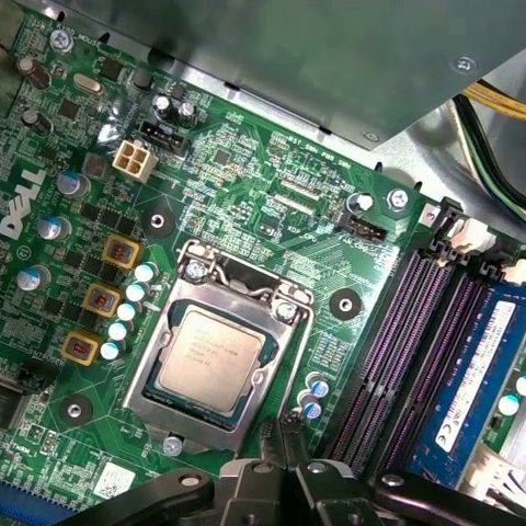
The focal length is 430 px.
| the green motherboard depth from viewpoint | 15.9 centimetres |
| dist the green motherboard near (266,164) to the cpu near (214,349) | 6.9 centimetres |
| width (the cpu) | 3.1 centimetres |
